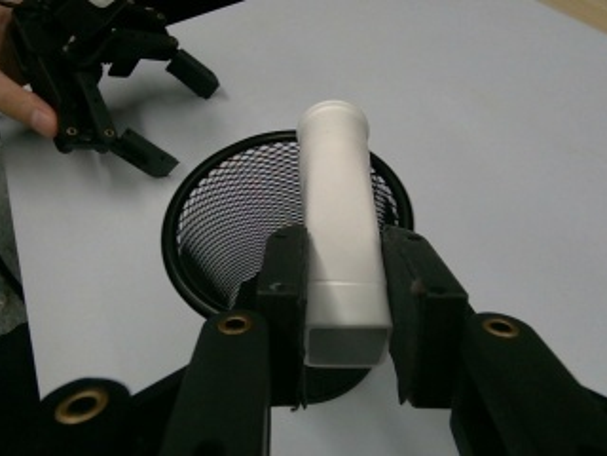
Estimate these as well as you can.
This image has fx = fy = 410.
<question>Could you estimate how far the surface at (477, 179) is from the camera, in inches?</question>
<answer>Approximately 11.0 in.</answer>
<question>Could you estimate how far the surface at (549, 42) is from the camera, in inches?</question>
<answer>Approximately 14.4 in.</answer>
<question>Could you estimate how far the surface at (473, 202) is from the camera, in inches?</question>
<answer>Approximately 10.6 in.</answer>
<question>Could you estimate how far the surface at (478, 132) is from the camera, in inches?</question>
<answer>Approximately 12.0 in.</answer>
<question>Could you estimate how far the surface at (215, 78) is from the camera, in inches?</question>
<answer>Approximately 13.4 in.</answer>
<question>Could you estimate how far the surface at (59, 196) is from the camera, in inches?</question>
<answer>Approximately 11.7 in.</answer>
